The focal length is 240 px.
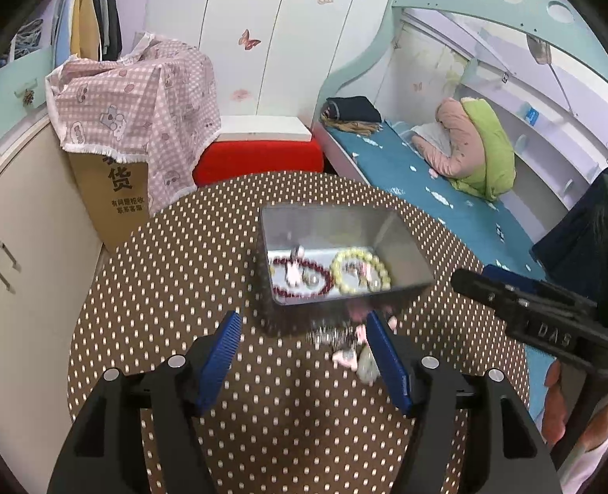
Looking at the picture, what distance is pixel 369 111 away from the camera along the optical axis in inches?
50.19

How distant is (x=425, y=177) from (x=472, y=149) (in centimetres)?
35.9

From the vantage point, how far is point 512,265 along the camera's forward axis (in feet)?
2.801

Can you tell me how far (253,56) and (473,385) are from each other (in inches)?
61.71

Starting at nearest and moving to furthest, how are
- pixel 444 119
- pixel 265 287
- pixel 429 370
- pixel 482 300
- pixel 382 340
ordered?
pixel 429 370, pixel 382 340, pixel 482 300, pixel 265 287, pixel 444 119

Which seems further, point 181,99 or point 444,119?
point 444,119

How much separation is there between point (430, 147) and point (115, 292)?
1621 millimetres

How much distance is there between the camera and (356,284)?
0.253 m

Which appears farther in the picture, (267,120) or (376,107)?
(376,107)

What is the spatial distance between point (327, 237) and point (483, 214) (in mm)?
1313

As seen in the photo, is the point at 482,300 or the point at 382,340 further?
the point at 482,300

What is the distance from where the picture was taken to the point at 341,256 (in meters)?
0.267

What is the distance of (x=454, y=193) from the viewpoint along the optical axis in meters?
1.147

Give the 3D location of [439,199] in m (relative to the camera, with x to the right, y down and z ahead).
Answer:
(0.665, -0.241, 1.047)

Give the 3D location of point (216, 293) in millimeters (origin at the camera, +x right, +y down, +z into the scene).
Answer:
(-83, 44, 217)

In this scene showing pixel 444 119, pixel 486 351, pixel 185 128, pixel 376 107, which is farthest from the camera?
pixel 376 107

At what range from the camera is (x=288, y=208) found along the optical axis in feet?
0.709

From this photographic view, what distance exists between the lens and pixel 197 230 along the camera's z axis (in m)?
0.262

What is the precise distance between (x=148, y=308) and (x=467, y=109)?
1700 millimetres

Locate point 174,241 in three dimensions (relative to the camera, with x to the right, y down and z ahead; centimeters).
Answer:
(-14.6, -0.7, 24.5)

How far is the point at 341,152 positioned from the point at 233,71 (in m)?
0.813

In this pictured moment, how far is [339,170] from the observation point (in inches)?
49.64

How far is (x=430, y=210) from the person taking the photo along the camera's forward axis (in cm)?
95.0
